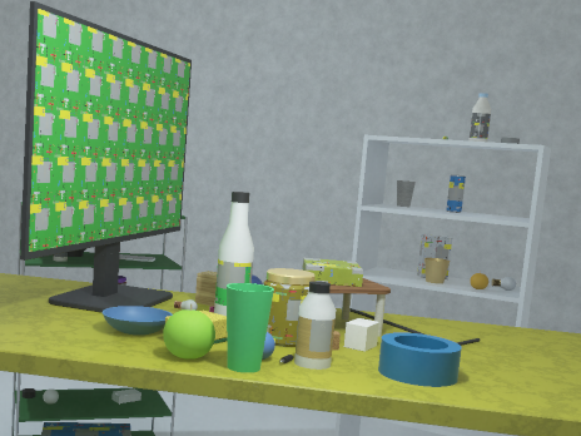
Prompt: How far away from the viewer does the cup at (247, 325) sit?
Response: 1009 mm

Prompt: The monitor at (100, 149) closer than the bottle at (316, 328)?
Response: No

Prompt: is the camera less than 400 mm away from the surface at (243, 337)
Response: No

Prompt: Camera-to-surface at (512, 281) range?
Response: 2666 mm

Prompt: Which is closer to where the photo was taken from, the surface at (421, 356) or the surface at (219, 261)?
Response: The surface at (421, 356)

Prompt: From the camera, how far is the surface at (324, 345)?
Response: 1073 mm

